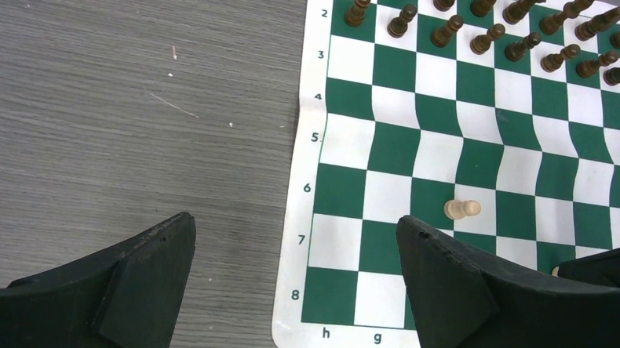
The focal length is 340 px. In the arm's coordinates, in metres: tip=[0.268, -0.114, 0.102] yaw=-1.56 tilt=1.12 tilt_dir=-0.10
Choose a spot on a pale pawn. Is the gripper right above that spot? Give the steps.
Pale pawn: pixel (458, 208)
Going straight down, the gripper lands at: (270, 237)
Offset right in the image ≈ 0.137 m
Offset up in the image ≈ 0.022 m
Image right, in the arm's axes = (cos(yaw), sin(yaw)) = (cos(-1.56), sin(-1.56)) = (0.011, -1.000)
Image up, in the arm's axes = (-sin(yaw), cos(yaw)) = (1.000, 0.011)
Move = offset right × image right + offset up × image up = 0.137 × (0.011, -1.000) + 0.022 × (1.000, 0.011) = (0.024, -0.137) m
New position = tip + move = (0.268, -0.114) + (0.024, -0.137) = (0.292, -0.251) m
Length of the move = √(0.024² + (-0.137)²) = 0.139 m
Lined up (within 0.02 m)? 0.139 ≥ 0.02, so no
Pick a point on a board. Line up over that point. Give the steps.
Board: pixel (435, 125)
Going straight down, the gripper lands at: (270, 237)
Offset right in the image ≈ 0.128 m
Offset up in the image ≈ 0.089 m
Image right, in the arm's axes = (cos(yaw), sin(yaw)) = (cos(-1.56), sin(-1.56)) = (0.011, -1.000)
Image up, in the arm's axes = (-sin(yaw), cos(yaw)) = (1.000, 0.011)
Move = offset right × image right + offset up × image up = 0.128 × (0.011, -1.000) + 0.089 × (1.000, 0.011) = (0.090, -0.127) m
New position = tip + move = (0.268, -0.114) + (0.090, -0.127) = (0.358, -0.241) m
Length of the move = √(0.090² + (-0.127)²) = 0.156 m
Lined up to begin with (within 0.02 m)? 0.156 ≥ 0.02, so no
